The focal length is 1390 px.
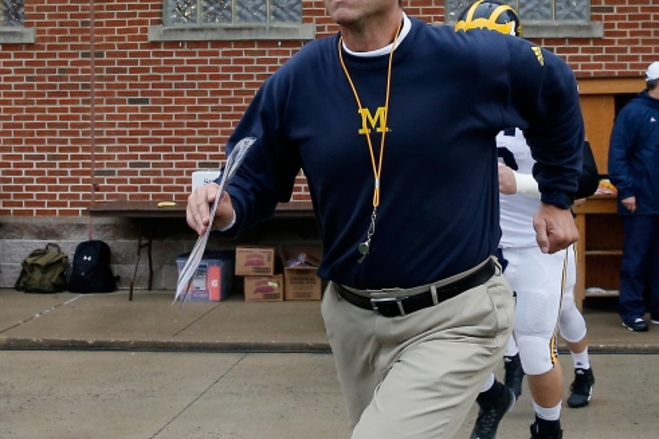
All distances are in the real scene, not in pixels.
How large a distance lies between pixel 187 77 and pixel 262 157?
9.26 meters

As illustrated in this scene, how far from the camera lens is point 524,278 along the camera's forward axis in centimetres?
696

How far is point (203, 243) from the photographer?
3807 mm

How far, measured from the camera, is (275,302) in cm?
1273

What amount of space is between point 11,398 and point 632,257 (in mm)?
5249

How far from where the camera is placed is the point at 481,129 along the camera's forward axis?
13.3 ft

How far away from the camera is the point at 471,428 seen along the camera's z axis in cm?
768

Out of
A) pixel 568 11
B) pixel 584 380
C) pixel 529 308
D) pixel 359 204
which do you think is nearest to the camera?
pixel 359 204

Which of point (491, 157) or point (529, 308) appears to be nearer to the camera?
point (491, 157)

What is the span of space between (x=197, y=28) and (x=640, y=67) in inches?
163

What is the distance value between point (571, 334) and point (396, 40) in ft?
14.0

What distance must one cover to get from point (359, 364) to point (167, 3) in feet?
32.2

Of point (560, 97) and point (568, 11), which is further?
point (568, 11)

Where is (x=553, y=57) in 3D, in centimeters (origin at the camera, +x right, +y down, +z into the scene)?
(69, -50, 431)

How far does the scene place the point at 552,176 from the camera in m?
4.29

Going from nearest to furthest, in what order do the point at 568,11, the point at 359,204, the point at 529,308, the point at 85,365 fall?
the point at 359,204, the point at 529,308, the point at 85,365, the point at 568,11

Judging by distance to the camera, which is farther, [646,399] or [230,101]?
[230,101]

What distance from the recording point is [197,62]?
43.8 ft

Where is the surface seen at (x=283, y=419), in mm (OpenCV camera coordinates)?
(-263, 1154, 8014)

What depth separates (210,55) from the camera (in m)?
13.3

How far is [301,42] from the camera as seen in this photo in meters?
13.2

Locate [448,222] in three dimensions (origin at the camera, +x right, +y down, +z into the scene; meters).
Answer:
(0.34, 0.01, 4.01)

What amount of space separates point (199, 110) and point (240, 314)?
2.37 metres
